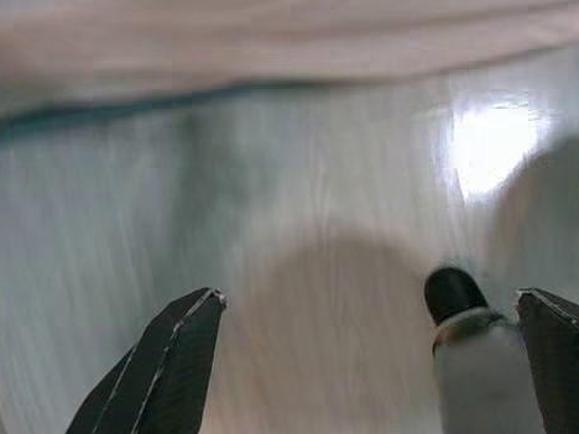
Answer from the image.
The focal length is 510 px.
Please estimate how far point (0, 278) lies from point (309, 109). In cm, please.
50 centimeters.

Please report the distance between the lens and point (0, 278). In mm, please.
745 millimeters.

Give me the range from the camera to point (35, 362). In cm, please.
75 centimeters.

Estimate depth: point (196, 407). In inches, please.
4 inches.

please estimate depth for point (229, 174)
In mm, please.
632 millimeters.

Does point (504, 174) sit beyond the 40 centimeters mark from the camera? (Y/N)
Y.

